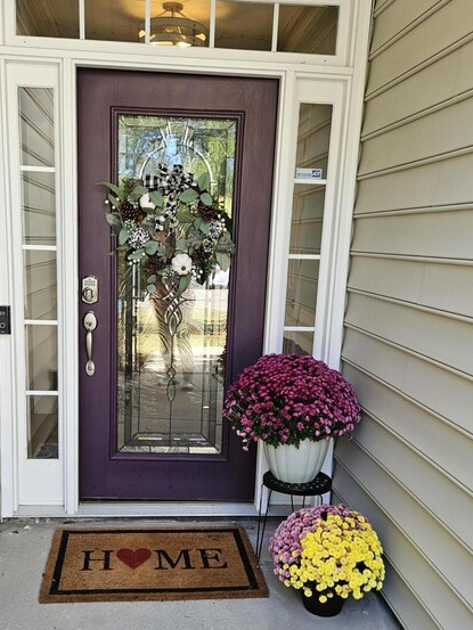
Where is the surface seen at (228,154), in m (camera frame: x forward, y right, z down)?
(2.59, -0.04, -0.70)

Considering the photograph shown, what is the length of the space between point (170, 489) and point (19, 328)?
104 cm

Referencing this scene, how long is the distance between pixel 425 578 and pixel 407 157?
144 cm

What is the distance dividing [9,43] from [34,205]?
2.04ft

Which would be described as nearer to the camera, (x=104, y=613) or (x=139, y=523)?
(x=104, y=613)

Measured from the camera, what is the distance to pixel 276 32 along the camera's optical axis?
250 cm

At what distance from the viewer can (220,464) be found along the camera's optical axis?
2706mm

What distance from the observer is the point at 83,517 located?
2.53 m

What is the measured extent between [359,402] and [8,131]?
72.3 inches

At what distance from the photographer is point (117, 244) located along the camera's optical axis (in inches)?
99.5

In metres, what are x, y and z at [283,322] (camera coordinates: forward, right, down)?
(2.65, 0.21, 0.04)

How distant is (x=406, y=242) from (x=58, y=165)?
1431 mm

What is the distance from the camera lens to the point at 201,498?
271cm

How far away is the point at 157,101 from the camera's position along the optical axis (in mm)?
2506

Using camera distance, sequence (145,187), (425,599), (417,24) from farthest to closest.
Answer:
(145,187) > (417,24) > (425,599)

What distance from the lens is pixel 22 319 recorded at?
243cm

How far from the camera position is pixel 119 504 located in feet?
8.69

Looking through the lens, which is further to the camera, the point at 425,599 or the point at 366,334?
the point at 366,334

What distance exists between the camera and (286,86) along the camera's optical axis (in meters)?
2.52

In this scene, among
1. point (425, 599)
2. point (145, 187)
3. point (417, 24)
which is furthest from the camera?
point (145, 187)

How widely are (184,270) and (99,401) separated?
723 millimetres

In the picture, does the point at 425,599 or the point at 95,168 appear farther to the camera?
the point at 95,168

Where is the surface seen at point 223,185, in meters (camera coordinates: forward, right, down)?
(2.60, -0.06, -0.57)
